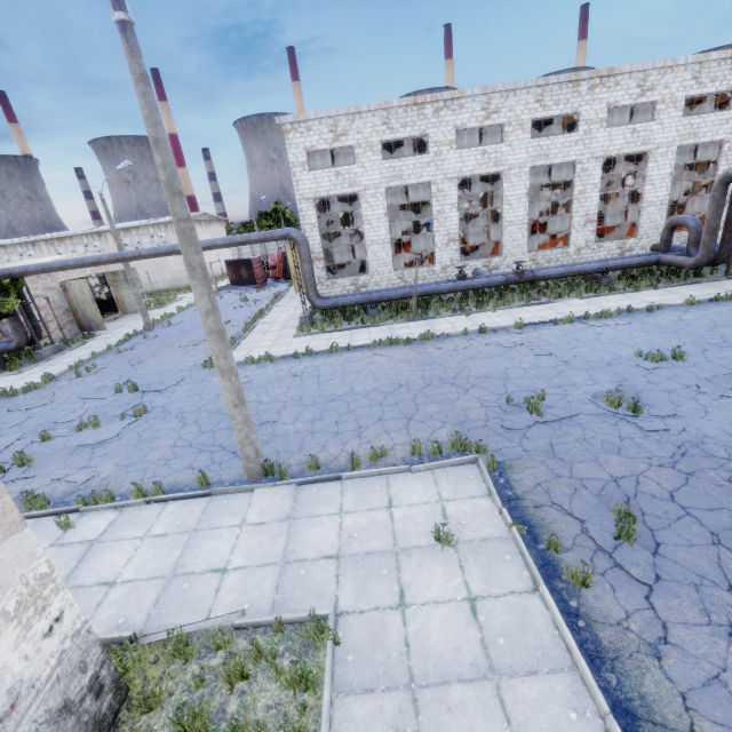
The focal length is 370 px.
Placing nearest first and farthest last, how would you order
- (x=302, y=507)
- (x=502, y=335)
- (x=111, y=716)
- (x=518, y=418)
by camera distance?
(x=111, y=716) → (x=302, y=507) → (x=518, y=418) → (x=502, y=335)

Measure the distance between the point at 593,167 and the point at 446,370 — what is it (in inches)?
762

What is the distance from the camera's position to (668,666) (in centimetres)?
433

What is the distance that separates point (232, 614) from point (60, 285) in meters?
31.0

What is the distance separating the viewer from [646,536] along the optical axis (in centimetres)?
589

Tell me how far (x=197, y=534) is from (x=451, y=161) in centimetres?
2352

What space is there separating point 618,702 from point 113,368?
70.3 feet

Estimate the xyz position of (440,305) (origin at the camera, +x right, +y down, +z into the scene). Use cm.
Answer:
(427, -342, 2084)

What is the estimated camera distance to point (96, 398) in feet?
48.2

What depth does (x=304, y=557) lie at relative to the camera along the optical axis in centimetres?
642

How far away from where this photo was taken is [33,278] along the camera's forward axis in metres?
24.7

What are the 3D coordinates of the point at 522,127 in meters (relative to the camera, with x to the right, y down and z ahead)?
(9.30, -14.21, 21.81)

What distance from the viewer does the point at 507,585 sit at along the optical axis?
549 cm

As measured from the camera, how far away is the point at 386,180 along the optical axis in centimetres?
2267

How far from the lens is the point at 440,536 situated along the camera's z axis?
623cm

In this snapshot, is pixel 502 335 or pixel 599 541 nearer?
pixel 599 541

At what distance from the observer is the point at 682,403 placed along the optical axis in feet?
30.3

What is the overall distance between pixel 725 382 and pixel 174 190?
13919 mm

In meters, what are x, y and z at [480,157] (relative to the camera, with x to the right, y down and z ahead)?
(7.02, -12.74, 22.34)

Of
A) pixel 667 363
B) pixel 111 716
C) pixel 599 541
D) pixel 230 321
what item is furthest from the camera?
pixel 230 321

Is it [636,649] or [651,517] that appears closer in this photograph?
[636,649]

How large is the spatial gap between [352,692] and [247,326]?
20064 mm

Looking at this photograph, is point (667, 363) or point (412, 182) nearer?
point (667, 363)
